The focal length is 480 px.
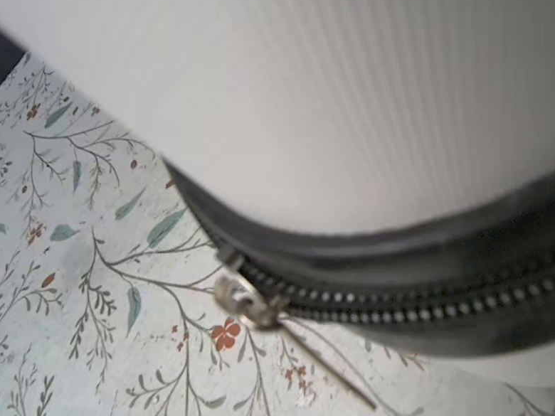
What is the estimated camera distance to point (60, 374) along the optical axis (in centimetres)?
29.1

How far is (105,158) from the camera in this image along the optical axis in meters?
0.380

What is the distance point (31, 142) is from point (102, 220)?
6.73 inches

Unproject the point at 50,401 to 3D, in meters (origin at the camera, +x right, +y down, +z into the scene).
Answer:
(-0.113, 0.094, 0.286)

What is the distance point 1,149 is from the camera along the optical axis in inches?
19.75

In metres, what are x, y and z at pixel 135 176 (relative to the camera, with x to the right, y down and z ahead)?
(-0.088, -0.020, 0.342)

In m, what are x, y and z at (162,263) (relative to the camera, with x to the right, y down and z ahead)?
(-0.058, 0.028, 0.284)

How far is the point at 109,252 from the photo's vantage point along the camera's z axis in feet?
1.045

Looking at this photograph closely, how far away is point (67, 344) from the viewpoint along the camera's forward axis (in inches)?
11.84

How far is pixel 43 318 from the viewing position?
32.8 cm

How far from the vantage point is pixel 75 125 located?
43.7 cm

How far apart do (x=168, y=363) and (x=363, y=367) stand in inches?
4.09

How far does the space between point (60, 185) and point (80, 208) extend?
0.147ft

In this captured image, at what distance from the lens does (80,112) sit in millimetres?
443

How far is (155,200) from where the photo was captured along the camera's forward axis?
316mm
